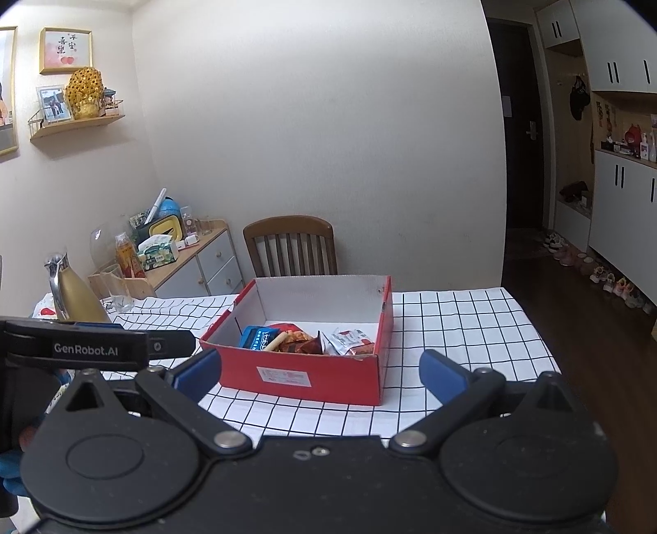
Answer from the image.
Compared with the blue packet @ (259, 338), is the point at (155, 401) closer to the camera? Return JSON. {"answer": true}
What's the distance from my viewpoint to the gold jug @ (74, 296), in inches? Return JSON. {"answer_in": 21.3}
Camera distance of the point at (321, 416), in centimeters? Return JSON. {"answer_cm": 41.9}
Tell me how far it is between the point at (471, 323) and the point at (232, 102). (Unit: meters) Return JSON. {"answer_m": 1.232}
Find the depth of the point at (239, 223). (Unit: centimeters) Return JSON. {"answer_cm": 139.1}
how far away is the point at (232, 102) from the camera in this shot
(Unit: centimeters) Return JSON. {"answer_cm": 112.1}
